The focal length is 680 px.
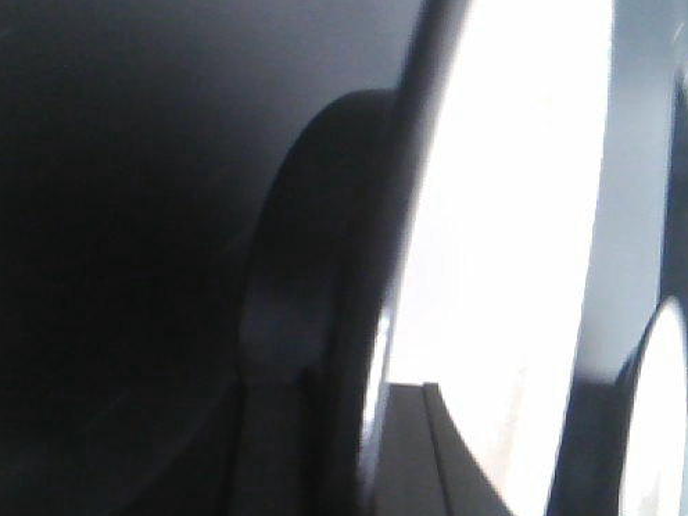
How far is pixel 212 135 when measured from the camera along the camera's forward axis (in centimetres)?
20.1

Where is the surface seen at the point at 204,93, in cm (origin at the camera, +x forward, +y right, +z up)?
(19.8, -4.0, 4.7)

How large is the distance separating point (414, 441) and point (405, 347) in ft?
0.392

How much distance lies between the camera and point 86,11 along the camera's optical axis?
167mm

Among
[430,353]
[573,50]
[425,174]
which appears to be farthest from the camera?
[430,353]

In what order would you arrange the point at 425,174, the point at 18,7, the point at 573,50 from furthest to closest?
the point at 573,50
the point at 18,7
the point at 425,174

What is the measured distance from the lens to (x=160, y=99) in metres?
0.185

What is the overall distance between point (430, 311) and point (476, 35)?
9.7cm

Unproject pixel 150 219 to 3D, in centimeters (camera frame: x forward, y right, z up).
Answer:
(18.3, -5.1, 1.0)

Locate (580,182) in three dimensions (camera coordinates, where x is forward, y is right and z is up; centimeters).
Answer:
(24.1, 8.2, 2.6)

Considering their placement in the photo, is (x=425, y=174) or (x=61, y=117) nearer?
(x=425, y=174)

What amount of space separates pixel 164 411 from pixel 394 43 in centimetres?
17.3

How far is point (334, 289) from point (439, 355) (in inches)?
5.83

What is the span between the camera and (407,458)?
8.0 centimetres

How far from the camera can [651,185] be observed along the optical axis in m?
0.661

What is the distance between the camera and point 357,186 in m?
0.122

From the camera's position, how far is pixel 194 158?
0.640 feet

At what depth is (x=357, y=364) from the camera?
0.074 metres

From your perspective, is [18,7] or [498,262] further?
[498,262]

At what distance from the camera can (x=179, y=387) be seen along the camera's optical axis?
191mm

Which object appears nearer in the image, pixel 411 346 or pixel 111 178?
pixel 111 178

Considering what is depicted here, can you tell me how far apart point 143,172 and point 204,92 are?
3.3 centimetres

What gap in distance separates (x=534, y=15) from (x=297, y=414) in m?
0.118
